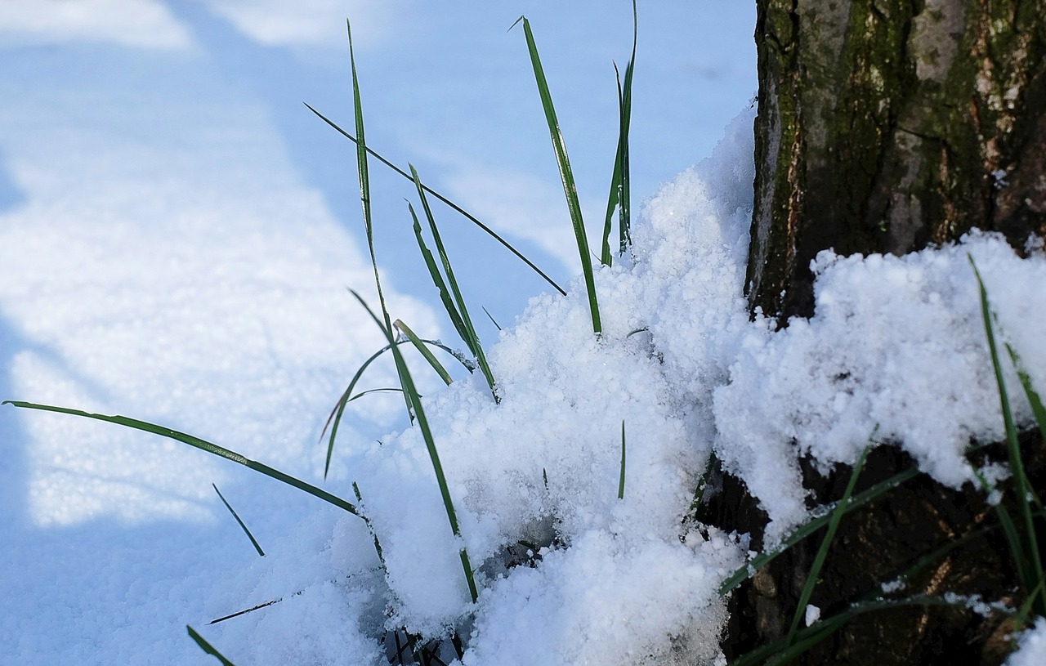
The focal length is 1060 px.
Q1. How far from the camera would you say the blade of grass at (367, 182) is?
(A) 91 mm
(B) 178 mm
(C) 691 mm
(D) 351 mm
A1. D

